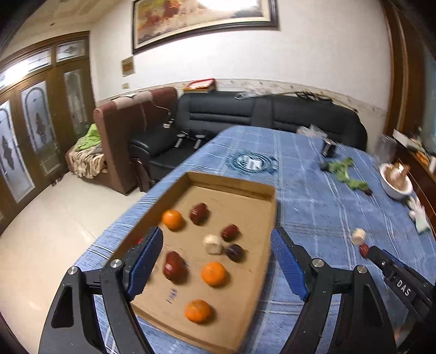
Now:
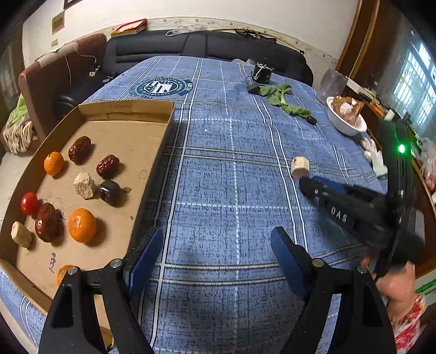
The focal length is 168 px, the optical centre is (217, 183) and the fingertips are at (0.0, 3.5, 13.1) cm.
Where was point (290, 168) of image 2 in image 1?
[352, 237]
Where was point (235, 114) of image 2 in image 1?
[314, 194]
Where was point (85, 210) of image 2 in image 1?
[219, 264]
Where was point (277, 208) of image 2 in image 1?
[341, 267]
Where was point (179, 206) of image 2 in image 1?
[280, 264]
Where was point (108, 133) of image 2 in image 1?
[220, 202]
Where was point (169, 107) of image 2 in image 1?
[271, 190]
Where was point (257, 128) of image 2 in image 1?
[330, 206]
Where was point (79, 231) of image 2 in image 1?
[213, 278]
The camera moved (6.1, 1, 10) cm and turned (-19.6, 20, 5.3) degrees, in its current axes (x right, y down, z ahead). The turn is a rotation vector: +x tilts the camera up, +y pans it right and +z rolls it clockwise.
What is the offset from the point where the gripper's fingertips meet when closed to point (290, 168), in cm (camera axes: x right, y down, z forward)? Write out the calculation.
Match in image 1: (352, 237)
Lens distortion: too large to triangulate
Depth ≈ 24.3 cm
Right of the camera ≈ 11.4 cm
Down from the camera ≈ -2.3 cm
From the fingertips = (right, down, depth) - fingertips = (11.4, -2.3, 24.3) - (0.0, 3.5, 13.1) = (11.4, -5.8, 11.2) cm
Would closing now pinch that exact spot? no
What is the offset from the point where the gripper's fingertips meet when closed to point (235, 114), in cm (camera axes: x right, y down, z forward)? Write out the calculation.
Match in image 1: (314, 194)
Lens distortion: too large to triangulate
Depth ≈ 30.1 cm
Right of the camera ≈ 3.5 cm
Down from the camera ≈ -13.2 cm
From the fingertips = (right, down, depth) - fingertips = (3.5, -13.2, 30.1) - (0.0, 3.5, 13.1) = (3.5, -16.7, 17.0) cm
Would closing now pinch that exact spot? no
